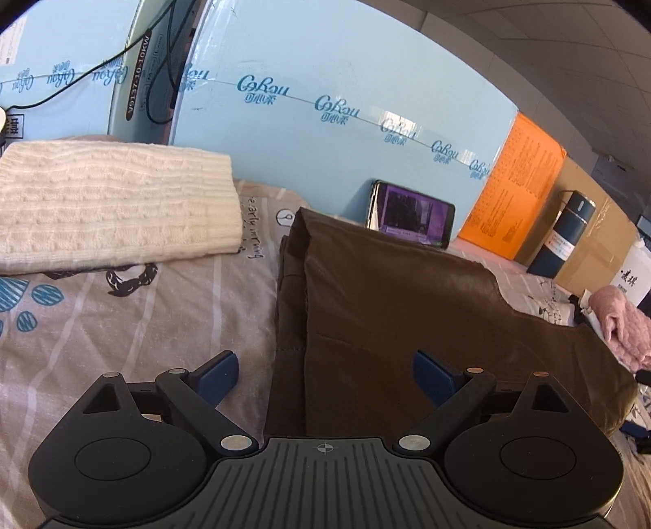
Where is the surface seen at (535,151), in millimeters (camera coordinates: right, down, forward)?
(407, -249, 451)

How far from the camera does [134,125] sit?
0.28 m

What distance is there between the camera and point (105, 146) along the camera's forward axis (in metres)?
0.19

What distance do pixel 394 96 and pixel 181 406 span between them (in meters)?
0.36

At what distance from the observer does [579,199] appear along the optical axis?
1.438 ft

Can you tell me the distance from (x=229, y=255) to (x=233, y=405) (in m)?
0.13

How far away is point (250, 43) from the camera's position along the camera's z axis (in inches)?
8.87

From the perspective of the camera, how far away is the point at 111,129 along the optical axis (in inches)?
9.63

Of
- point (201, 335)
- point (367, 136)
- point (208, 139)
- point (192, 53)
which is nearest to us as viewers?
point (201, 335)

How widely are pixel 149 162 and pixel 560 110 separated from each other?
584.8cm

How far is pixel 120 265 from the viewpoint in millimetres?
174

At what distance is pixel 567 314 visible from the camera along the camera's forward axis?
39.1 cm

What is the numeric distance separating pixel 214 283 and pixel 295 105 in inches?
8.21

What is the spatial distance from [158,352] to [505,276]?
0.51 meters

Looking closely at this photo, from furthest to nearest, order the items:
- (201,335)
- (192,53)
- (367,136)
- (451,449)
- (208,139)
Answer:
(367,136) > (208,139) > (192,53) > (201,335) > (451,449)

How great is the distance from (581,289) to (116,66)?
1045 mm

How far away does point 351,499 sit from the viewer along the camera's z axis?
44 mm

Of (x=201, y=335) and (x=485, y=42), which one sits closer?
(x=201, y=335)

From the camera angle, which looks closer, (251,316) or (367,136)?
(251,316)

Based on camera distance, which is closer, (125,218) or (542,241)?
(125,218)

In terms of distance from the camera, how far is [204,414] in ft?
0.23

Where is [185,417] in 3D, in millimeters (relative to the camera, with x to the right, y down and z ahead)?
(-37, 36, 68)

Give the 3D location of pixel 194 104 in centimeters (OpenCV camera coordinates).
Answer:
(-13.2, -17.5, 24.7)
